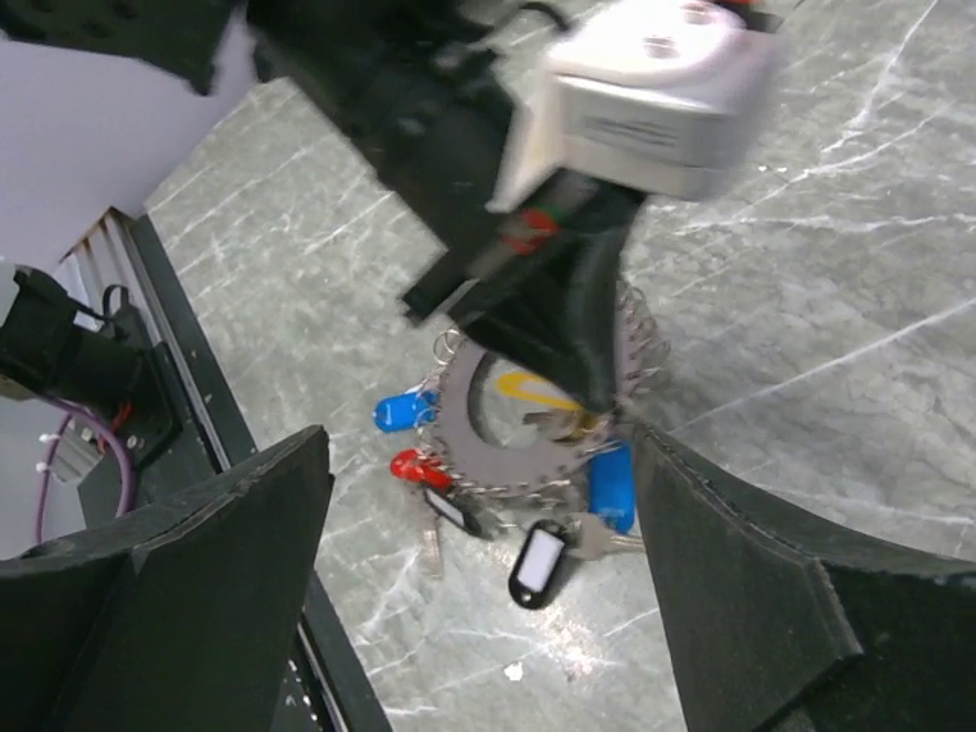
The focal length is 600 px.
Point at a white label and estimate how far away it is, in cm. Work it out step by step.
Location: (543, 549)
Edges: (527, 587), (550, 535)
Apparent span = sqrt((550 - 527)**2 + (587 - 535)**2) = 57 px
Real span ~ 2.8 cm
Distance = focal length * real span / apparent span = 600 * 2.8 / 57 = 29.5 cm
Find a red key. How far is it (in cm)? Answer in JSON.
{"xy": [415, 468], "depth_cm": 35.1}
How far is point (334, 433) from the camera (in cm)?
41.1
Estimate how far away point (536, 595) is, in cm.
30.0
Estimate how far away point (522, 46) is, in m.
0.493
